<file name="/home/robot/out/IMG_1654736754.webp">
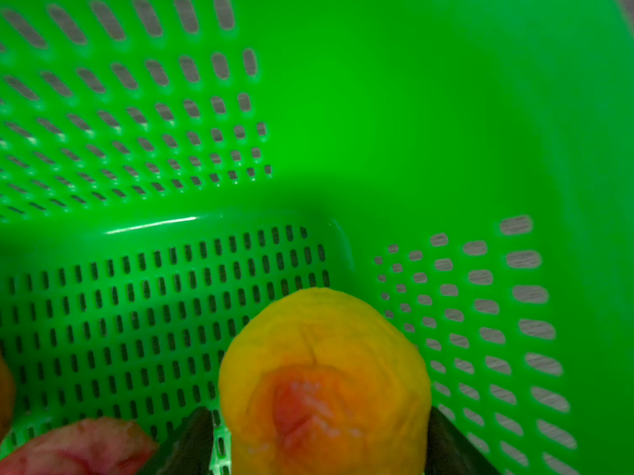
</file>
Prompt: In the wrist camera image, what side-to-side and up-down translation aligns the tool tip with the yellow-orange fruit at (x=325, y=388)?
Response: Right 0.0 cm; up 2.8 cm.

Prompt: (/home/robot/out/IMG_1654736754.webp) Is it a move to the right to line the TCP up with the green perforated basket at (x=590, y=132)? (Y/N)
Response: Y.

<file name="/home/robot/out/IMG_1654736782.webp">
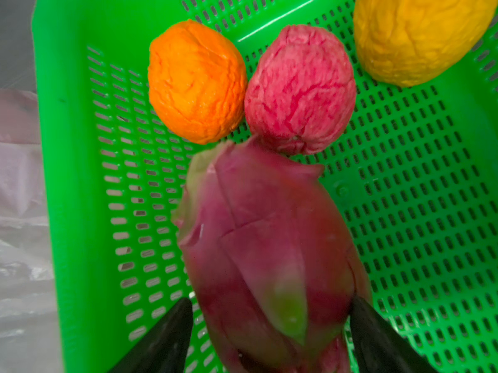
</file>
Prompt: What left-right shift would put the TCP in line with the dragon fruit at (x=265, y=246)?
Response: Left 0.4 cm.

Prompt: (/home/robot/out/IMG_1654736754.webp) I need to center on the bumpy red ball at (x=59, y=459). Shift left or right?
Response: Left.

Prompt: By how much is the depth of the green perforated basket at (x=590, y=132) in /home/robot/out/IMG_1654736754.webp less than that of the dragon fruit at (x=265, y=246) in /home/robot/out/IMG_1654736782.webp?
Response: 2.5 cm.

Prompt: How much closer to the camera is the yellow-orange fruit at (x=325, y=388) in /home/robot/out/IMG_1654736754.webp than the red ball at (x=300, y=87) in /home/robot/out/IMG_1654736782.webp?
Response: 3.9 cm.

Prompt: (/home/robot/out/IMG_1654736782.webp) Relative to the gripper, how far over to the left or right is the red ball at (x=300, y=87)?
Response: Right 1.2 cm.

